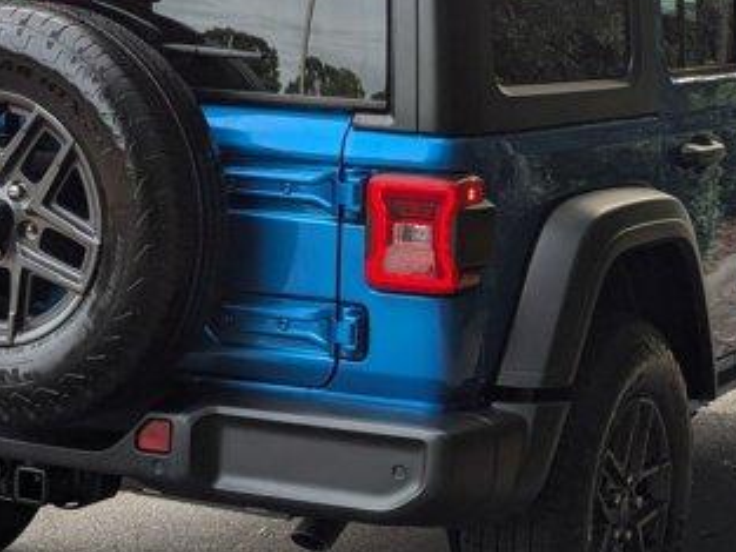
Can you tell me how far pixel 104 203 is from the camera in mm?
3653

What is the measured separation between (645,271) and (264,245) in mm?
1030

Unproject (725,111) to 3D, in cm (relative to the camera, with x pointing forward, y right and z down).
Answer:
(494, 90, -41)

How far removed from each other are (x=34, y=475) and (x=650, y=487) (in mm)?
1358

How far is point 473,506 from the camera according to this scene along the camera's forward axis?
3.73 meters

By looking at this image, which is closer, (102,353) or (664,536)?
(102,353)

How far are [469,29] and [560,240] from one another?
1.51 ft

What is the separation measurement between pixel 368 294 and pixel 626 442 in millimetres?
829

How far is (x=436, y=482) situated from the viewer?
364cm

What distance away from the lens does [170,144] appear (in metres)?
3.65

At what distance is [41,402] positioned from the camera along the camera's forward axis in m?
3.74

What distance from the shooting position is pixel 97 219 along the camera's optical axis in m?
3.68

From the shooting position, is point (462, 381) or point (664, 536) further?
point (664, 536)

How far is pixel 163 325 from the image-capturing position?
12.1 ft

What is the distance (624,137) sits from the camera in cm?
434

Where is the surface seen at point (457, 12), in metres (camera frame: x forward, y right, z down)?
(3.77, 0.17, -0.51)

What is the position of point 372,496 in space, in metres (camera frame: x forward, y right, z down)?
(3.70, 0.01, 0.41)

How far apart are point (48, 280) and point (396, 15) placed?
84cm

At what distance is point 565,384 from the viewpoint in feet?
12.8

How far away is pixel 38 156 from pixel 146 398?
51 centimetres

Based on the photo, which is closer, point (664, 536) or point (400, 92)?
point (400, 92)
